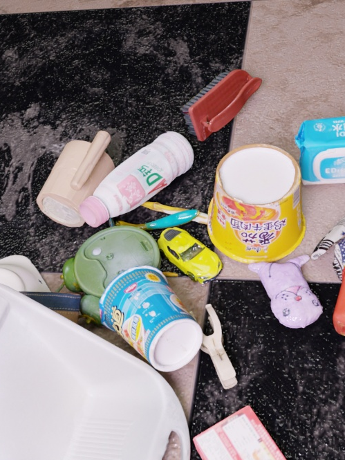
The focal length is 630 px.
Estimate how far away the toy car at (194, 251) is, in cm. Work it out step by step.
Edges: (161, 233), (216, 276)
Physical size ≈ 9.7 cm
Apparent size = sqrt((216 - 161)^2 + (276 - 233)^2) = 70 px
Depth = focal length * physical size / apparent size = 630 * 9.7 / 70 = 87.3 cm
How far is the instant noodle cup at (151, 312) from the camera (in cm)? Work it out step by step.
Edges: (112, 280), (197, 353)
Physical size ≈ 13.4 cm
Apparent size = sqrt((197 - 112)^2 + (353 - 280)^2) = 112 px
Depth = focal length * physical size / apparent size = 630 * 13.4 / 112 = 75.4 cm
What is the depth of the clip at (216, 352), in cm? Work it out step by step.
Edges: (205, 305), (232, 388)
Physical size ≈ 10.5 cm
Apparent size = sqrt((232 - 205)^2 + (388 - 305)^2) = 87 px
Depth = focal length * physical size / apparent size = 630 * 10.5 / 87 = 76.0 cm
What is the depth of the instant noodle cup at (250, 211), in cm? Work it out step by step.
Edges: (256, 143), (256, 262)
Physical size ≈ 16.0 cm
Apparent size = 262 - 143 = 119 px
Depth = focal length * physical size / apparent size = 630 * 16.0 / 119 = 84.7 cm
